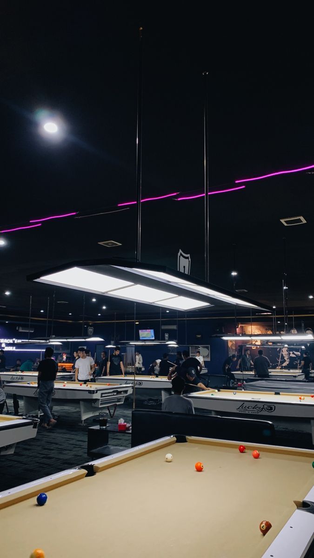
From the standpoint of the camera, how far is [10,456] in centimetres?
570

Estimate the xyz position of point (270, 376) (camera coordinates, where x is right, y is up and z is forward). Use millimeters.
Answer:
(3584, -3092, 12242)

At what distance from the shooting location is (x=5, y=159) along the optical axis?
3582 millimetres

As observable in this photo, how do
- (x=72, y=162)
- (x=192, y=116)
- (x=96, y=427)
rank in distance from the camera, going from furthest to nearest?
(x=96, y=427) → (x=72, y=162) → (x=192, y=116)

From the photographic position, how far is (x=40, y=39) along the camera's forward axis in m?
2.24

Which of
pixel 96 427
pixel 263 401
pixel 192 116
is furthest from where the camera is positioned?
pixel 263 401

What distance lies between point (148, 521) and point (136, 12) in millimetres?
2500

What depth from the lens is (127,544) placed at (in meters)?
1.41

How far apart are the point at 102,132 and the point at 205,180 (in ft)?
3.07

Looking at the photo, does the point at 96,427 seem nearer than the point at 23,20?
No

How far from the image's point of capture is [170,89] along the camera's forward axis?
2.68m

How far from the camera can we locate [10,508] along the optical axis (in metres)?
1.75

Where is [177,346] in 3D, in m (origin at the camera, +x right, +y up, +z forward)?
(0.88, -2.83, 16.30)

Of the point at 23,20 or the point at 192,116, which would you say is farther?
the point at 192,116

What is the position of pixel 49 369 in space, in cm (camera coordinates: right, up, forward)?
(-209, -176, 751)

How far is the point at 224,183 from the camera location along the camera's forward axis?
13.3 ft

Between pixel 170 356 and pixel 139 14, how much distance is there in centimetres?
1643

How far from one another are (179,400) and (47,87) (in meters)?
3.38

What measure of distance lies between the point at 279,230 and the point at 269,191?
140 cm

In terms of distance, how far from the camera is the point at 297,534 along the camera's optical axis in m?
1.48

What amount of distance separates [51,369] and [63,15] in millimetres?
6476

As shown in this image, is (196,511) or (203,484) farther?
(203,484)

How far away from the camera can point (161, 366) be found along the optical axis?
37.6ft
